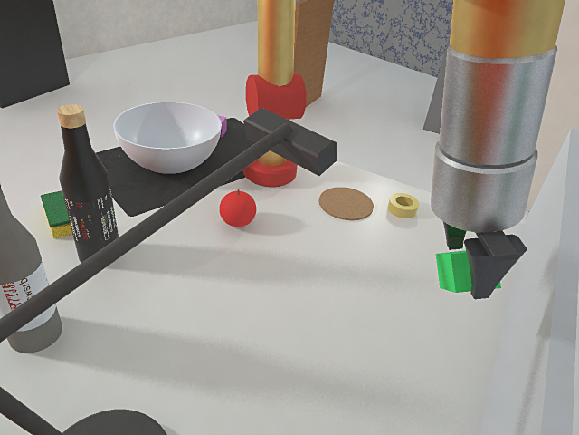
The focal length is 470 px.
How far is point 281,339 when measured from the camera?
60.2 cm

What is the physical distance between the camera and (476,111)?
0.294 m

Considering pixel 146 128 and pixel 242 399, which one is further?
pixel 146 128

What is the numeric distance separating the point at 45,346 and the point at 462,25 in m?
0.555

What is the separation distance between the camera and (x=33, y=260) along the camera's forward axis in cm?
49.6

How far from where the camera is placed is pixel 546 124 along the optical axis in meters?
2.306

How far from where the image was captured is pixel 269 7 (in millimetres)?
736

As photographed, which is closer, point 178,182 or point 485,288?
point 485,288

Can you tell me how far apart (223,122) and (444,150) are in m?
0.745

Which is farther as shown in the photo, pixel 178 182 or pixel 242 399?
pixel 178 182

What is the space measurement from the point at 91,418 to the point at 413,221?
591 millimetres

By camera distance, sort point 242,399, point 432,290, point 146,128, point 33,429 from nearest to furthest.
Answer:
1. point 33,429
2. point 242,399
3. point 432,290
4. point 146,128

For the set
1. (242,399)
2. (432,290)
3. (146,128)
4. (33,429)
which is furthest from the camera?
(146,128)

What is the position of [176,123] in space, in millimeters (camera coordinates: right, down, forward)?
(-233, -194, 965)

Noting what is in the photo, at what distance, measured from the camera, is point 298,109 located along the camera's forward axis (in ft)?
2.668

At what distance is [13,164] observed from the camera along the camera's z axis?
2.496m

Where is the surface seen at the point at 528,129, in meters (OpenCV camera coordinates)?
(0.153, -0.056, 0.297)

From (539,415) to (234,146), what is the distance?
781 millimetres

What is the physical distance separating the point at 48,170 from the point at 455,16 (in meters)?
2.596

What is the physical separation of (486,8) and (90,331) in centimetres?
55.1

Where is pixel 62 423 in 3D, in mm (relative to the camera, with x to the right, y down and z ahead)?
(-239, 217, 490)

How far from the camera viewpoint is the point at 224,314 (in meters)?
0.627

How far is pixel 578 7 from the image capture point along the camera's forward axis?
2.016 m
